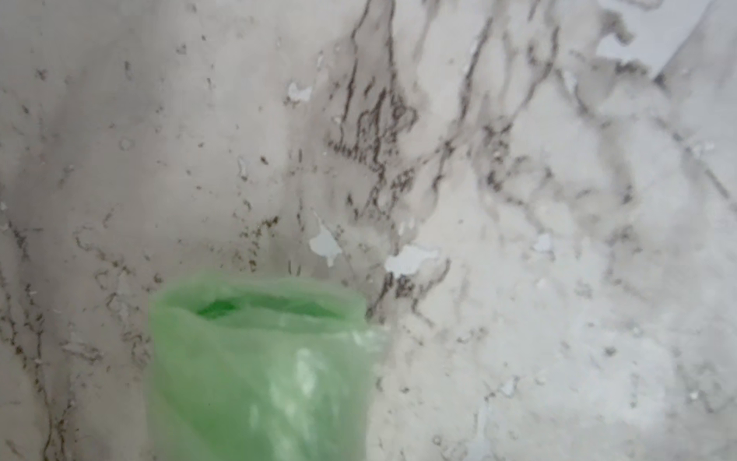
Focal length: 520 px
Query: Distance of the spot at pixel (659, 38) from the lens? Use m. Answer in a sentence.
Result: The spot at pixel (659, 38) has a depth from the camera of 0.118 m.
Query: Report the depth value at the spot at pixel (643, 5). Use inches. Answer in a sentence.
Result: From where the picture was taken, the spot at pixel (643, 5) is about 4.6 in away.
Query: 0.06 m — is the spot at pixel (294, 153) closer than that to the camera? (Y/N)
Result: N
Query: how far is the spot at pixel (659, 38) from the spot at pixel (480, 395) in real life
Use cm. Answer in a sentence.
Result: From the spot at pixel (480, 395) to the spot at pixel (659, 38) it is 8.0 cm.
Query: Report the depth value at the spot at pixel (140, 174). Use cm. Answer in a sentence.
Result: The spot at pixel (140, 174) has a depth from the camera of 12.8 cm.
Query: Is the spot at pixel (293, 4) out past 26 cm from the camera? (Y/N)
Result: N
